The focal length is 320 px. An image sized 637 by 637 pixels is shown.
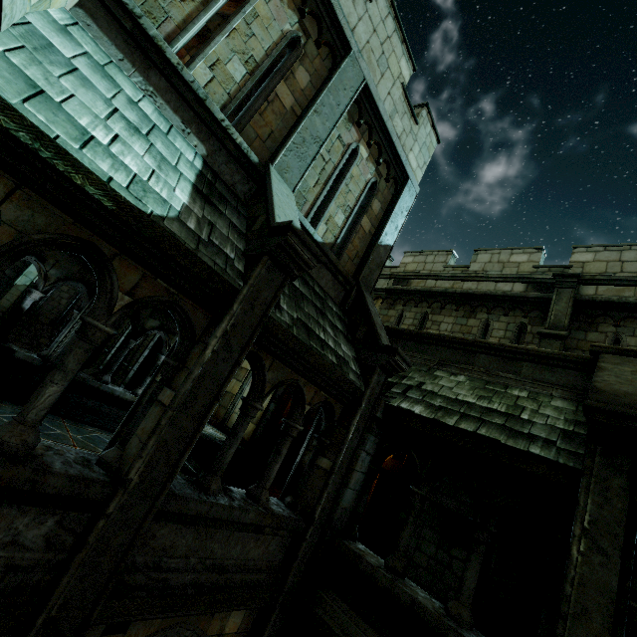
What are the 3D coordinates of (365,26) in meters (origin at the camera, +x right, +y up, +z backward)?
(0.99, 6.11, -6.66)

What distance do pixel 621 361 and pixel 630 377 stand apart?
575mm

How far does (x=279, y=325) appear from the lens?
14.2 feet

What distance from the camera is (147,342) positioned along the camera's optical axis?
13.8 metres

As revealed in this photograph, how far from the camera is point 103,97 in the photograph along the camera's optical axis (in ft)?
10.6

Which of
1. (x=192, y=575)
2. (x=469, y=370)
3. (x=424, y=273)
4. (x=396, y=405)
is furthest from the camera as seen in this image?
(x=424, y=273)

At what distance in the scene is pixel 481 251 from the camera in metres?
12.1

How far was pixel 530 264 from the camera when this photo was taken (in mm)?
10711

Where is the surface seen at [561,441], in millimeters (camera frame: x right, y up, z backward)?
(3483, -1759, -4559)

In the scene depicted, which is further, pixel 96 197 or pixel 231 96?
pixel 231 96

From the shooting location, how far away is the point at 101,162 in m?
2.76

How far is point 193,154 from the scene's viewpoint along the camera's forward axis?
4375mm

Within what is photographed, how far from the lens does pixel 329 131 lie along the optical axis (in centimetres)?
623

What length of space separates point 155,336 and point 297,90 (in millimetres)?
10193

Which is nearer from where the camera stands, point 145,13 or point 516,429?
point 145,13

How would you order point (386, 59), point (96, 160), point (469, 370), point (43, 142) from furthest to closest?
point (386, 59) > point (469, 370) > point (96, 160) > point (43, 142)

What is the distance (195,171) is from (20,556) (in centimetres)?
432

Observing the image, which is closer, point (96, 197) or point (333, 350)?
point (96, 197)

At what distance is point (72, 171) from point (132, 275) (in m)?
0.99

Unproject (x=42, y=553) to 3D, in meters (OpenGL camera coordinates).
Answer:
(-2.45, -2.09, -2.83)

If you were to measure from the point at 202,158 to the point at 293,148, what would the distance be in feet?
5.81

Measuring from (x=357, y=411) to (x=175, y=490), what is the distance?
10.2 ft

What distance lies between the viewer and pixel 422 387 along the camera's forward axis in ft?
21.0
